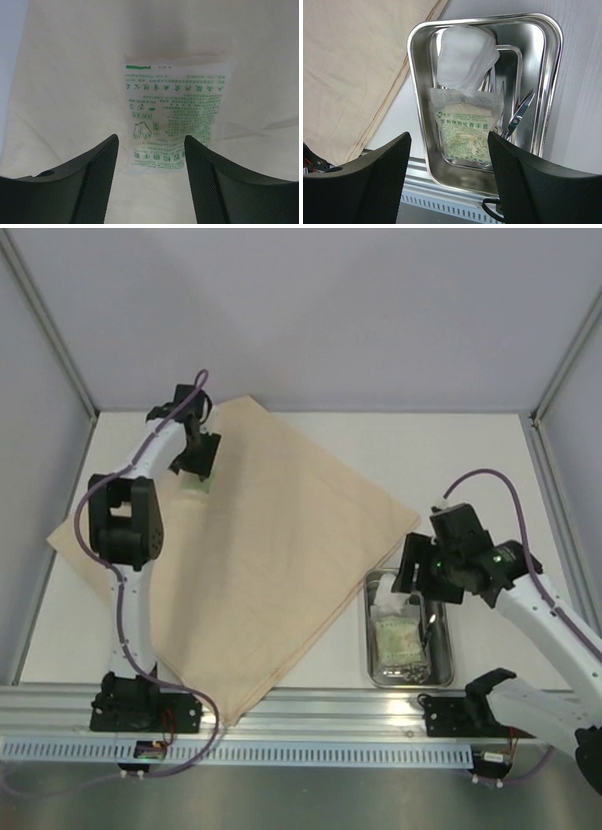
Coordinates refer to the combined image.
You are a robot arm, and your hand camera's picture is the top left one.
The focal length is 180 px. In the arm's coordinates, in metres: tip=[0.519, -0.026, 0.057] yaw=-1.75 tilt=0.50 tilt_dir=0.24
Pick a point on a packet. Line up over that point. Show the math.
Packet: at (175, 116)
Spot straight below the gripper: (153, 134)
Offset right in the picture ≈ 0.018 m
Offset up in the picture ≈ 0.019 m
Picture right, in the arm's axes = (cos(yaw), sin(yaw)) = (cos(-1.75), sin(-1.75)) = (-0.178, -0.984)
Picture up, in the arm's axes = (-sin(yaw), cos(yaw)) = (0.984, -0.178)
Move = offset right · picture right + offset up · picture up = 0.018 · (-0.178, -0.984) + 0.019 · (0.984, -0.178) = (0.015, -0.021) m
Target = tip + move = (0.519, -0.026) + (0.015, -0.021) = (0.534, -0.047) m
Length of the move = √(0.015² + (-0.021)²) = 0.026 m
Lined up already (within 0.02 m)? 0.026 ≥ 0.02, so no
